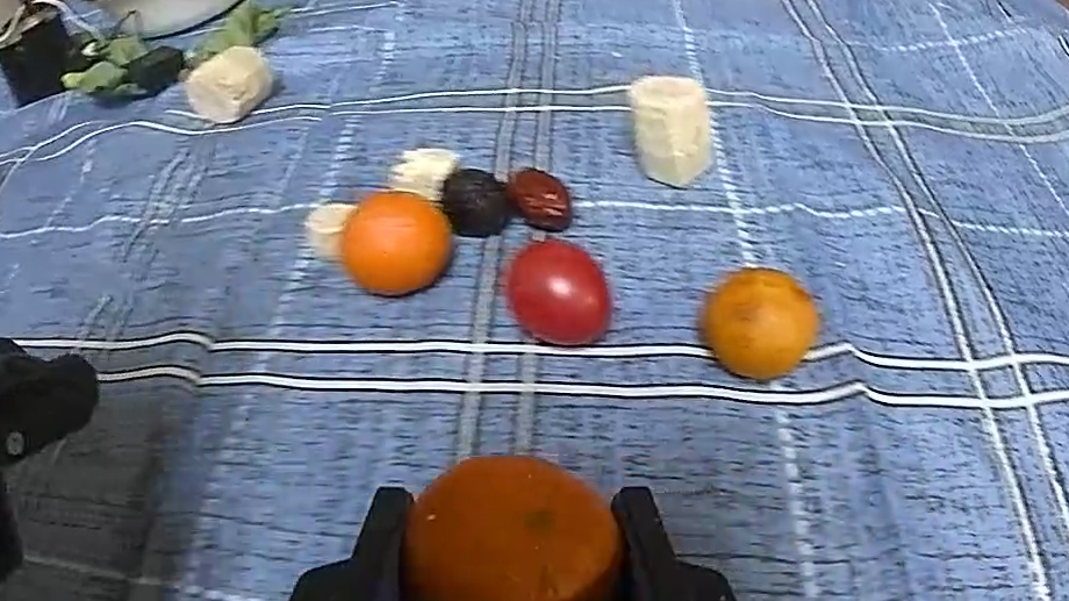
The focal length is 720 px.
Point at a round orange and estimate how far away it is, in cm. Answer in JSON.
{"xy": [758, 326], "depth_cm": 16.5}
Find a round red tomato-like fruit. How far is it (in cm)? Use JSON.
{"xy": [558, 294], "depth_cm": 18.2}
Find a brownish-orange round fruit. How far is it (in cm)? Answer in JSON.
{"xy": [513, 546], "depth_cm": 9.5}
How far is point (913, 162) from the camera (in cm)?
23.8
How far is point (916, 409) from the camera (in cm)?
16.6
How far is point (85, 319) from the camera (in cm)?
22.4
